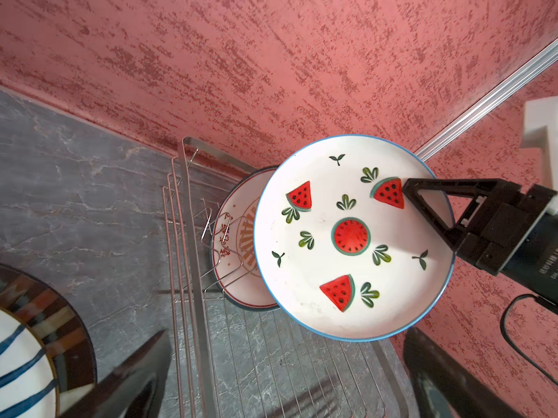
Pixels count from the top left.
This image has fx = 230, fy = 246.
Out of pixel (459,136) and pixel (79,48), which one is the farther away?
Answer: pixel (459,136)
Out of pixel (29,353) and pixel (167,324), which one is the farther away?
Answer: pixel (167,324)
Out of pixel (393,201) and pixel (255,379), which one is the farther away?
Answer: pixel (255,379)
Camera distance of pixel (429,31), in centimeters?
Answer: about 45.4 cm
What distance is there between pixel (255,379) and pixel (393,201), in centimeters?
Answer: about 28.6 cm
